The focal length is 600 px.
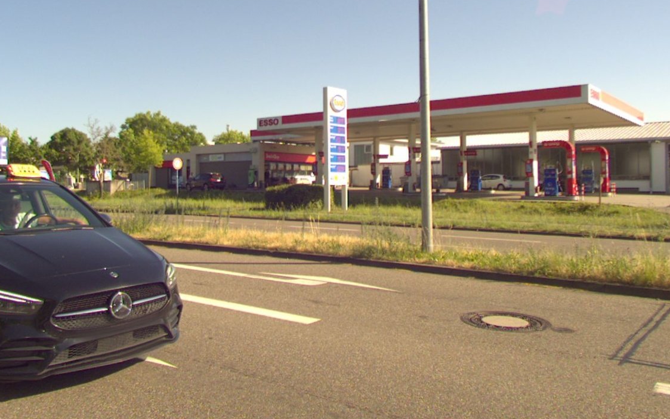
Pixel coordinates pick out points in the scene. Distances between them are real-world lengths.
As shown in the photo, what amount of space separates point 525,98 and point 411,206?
846cm

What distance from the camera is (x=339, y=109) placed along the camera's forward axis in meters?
31.7

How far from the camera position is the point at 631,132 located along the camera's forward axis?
185 ft

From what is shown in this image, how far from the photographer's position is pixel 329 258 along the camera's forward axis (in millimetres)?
10299

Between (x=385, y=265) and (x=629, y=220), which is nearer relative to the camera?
(x=385, y=265)

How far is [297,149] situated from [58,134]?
31.8 meters

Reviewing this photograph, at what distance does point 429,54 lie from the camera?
10013 mm

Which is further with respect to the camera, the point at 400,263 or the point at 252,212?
the point at 252,212

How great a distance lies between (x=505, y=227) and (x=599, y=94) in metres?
16.0

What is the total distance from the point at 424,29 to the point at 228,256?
5.22m

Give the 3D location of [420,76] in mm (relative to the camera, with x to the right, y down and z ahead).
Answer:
(1379, -2115, 9860)

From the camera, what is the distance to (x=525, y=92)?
111 feet

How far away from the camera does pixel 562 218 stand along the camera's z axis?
26.3m

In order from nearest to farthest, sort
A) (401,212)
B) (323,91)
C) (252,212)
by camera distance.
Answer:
(401,212), (323,91), (252,212)

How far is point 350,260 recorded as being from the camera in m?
10.1

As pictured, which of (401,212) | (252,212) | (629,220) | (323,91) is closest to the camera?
(629,220)

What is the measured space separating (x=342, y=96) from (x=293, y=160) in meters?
27.0

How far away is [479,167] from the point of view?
158ft

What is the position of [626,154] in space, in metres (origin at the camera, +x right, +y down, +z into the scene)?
(24.18, -4.62, 53.07)

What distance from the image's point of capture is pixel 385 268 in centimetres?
966

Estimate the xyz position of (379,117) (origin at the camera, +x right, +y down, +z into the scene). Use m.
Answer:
(2.79, -5.86, 39.19)

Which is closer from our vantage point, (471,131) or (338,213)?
(338,213)

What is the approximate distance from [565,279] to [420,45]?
415 centimetres
